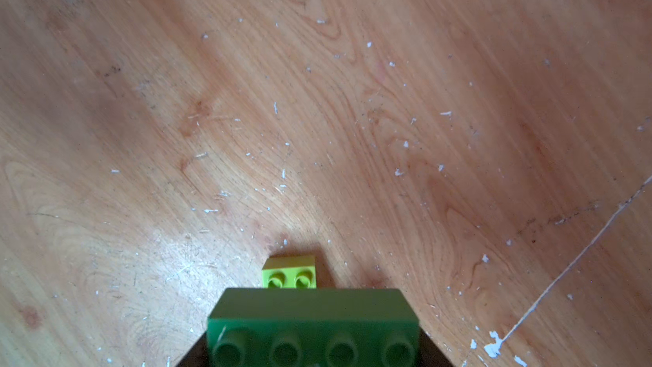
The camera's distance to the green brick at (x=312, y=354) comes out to 7 cm.
